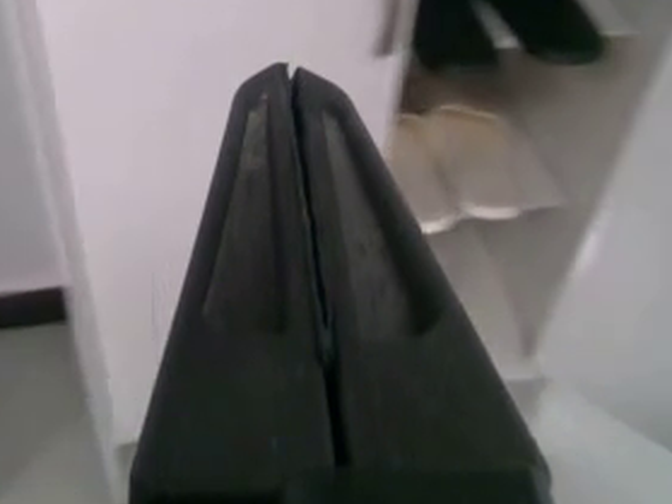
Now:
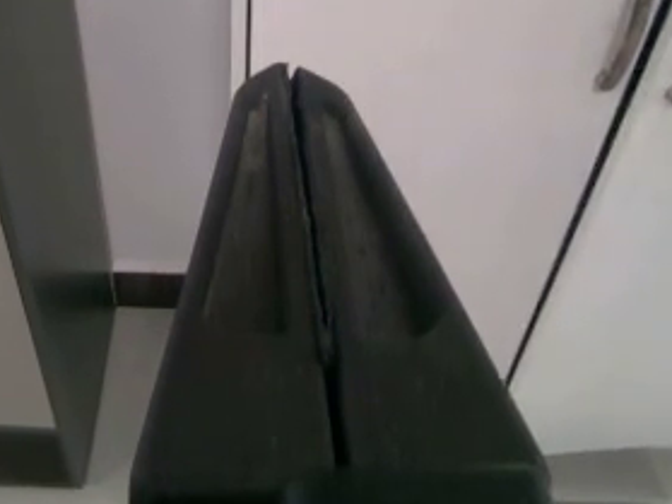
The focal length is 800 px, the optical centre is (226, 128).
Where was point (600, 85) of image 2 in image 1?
[379, 51]
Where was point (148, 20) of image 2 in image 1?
out of view
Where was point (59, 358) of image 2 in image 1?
out of view
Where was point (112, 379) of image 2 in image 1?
out of view
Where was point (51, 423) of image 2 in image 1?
out of view
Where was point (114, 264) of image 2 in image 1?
out of view
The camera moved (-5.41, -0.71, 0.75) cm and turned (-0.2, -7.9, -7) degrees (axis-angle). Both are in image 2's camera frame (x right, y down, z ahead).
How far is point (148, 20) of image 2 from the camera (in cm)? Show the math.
Match in image 1: out of view, so can't triangulate
Depth: about 75.1 cm
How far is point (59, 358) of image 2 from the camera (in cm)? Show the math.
Match in image 1: out of view, so can't triangulate
Depth: about 71.7 cm
